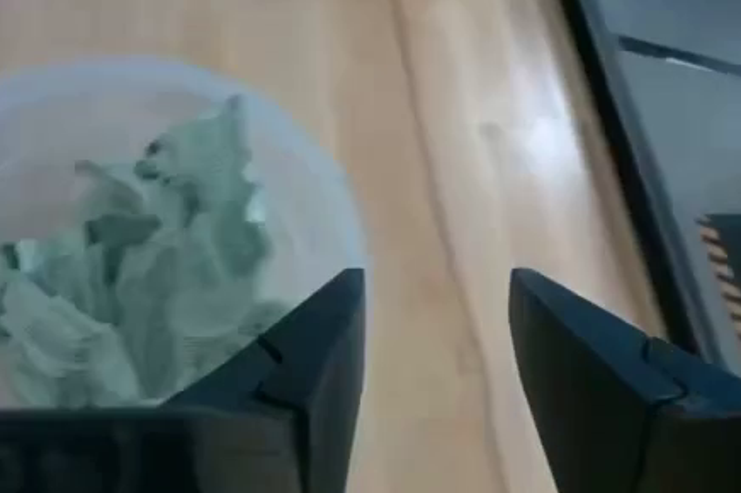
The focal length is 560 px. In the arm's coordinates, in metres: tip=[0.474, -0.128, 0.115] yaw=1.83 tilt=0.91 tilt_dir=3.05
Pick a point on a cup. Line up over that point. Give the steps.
Cup: pixel (14, 157)
Going straight down, the gripper lands at: (292, 389)
Gap right in the picture ≈ -0.092 m
Gap up in the picture ≈ 0.037 m
Picture right, in the arm's axes = (cos(yaw), sin(yaw)) = (cos(1.83), sin(1.83)) = (-0.256, 0.967)
Picture up, in the arm's axes = (-sin(yaw), cos(yaw)) = (-0.967, -0.256)
Move = gap right × picture right + gap up × picture up = -0.092 × (-0.256, 0.967) + 0.037 × (-0.967, -0.256) = (-0.012, -0.098) m
New position = tip + move = (0.474, -0.128) + (-0.012, -0.098) = (0.462, -0.226) m
Length of the move = √((-0.012)² + (-0.098)²) = 0.099 m
Lined up already (within 0.02 m)? 0.099 ≥ 0.02, so no
